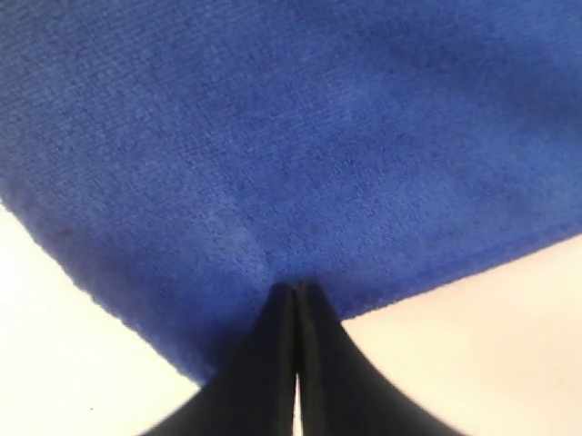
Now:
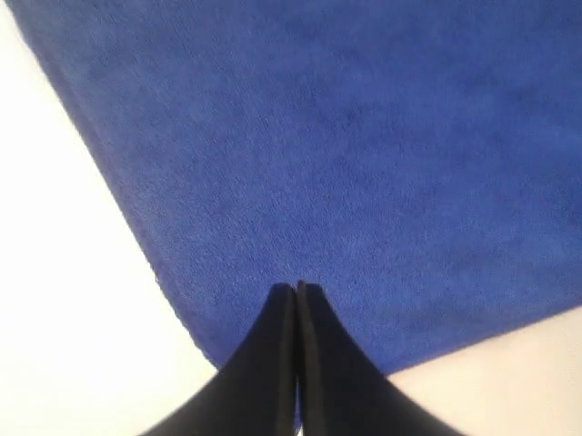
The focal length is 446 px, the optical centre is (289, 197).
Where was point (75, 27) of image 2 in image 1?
out of view
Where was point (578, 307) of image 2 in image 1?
out of view
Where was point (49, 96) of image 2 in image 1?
out of view
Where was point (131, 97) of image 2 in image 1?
out of view
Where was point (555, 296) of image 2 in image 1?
out of view
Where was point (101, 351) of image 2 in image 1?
out of view
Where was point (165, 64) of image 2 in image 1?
out of view
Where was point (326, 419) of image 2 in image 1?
on the gripper
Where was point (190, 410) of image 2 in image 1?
on the gripper
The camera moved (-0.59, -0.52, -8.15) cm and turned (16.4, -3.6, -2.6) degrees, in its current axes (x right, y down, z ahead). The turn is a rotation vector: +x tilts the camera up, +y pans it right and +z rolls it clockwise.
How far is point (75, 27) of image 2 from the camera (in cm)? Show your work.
Same point in image 1: out of view, so can't triangulate
Depth by eye ≈ 17.2 cm
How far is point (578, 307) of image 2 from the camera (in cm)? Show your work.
Same point in image 1: out of view, so can't triangulate
Depth by eye ≈ 19.9 cm
